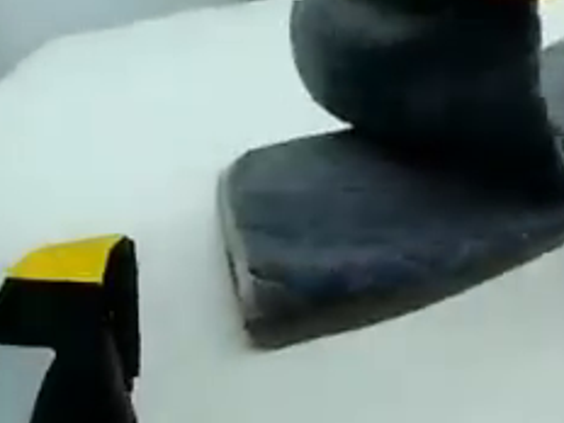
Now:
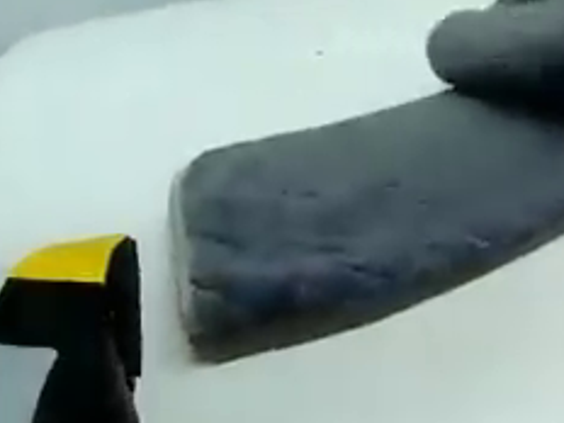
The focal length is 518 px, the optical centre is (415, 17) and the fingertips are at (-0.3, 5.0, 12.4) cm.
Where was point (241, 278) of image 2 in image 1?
[294, 267]
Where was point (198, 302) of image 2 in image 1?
[256, 289]
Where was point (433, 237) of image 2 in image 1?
[475, 228]
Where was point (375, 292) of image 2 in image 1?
[425, 279]
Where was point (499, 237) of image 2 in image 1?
[536, 229]
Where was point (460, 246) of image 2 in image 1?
[501, 237]
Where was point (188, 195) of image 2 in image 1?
[235, 190]
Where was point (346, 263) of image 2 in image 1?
[395, 252]
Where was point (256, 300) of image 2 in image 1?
[309, 287]
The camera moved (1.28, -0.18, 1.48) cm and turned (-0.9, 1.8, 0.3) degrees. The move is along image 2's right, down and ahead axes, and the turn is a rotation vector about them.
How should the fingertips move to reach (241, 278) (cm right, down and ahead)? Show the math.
Same point in image 1: (294, 267)
Lens distortion: too large to triangulate
Estimated depth: about 16.9 cm
Right of the camera: about -6.5 cm
Down from the camera: about 9.8 cm
From the fingertips = (right, down, depth) - fingertips = (-6.5, 9.8, 16.9) - (-0.3, 5.0, 12.4) = (-6.2, 4.8, 4.5) cm
Between the fingers? no
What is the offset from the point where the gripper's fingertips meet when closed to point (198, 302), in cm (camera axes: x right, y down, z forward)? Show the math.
Same point in image 1: (256, 289)
Lens distortion: too large to triangulate
Estimated depth: about 15.5 cm
Right of the camera: about -7.9 cm
Down from the camera: about 10.3 cm
From the fingertips = (right, down, depth) - fingertips = (-7.9, 10.3, 15.5) - (-0.3, 5.0, 12.4) = (-7.6, 5.3, 3.1) cm
Between the fingers? no
